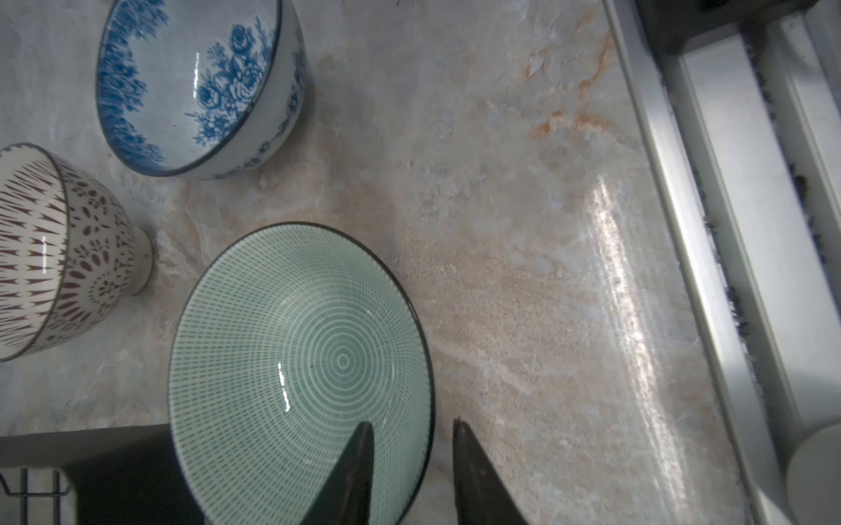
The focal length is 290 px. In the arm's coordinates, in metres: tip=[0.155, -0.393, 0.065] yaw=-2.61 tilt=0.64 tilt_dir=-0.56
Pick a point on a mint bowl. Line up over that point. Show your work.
Mint bowl: pixel (300, 364)
Spot straight below the gripper: (416, 431)
Gap right in the image ≈ -0.077 m
Gap up in the image ≈ 0.009 m
Image right, in the arm's axes = (cos(yaw), sin(yaw)) = (cos(-2.61), sin(-2.61)) = (-0.862, -0.507)
Image up, in the arm's axes = (-sin(yaw), cos(yaw)) = (0.507, -0.862)
Move = gap right · image right + gap up · image up = -0.077 · (-0.862, -0.507) + 0.009 · (0.507, -0.862) = (0.071, 0.031) m
New position = tip + move = (0.155, -0.393) + (0.071, 0.031) = (0.226, -0.362) m
Distance to move = √(0.071² + 0.031²) = 0.077 m
Lined up to begin with (within 0.02 m)? 0.077 ≥ 0.02, so no
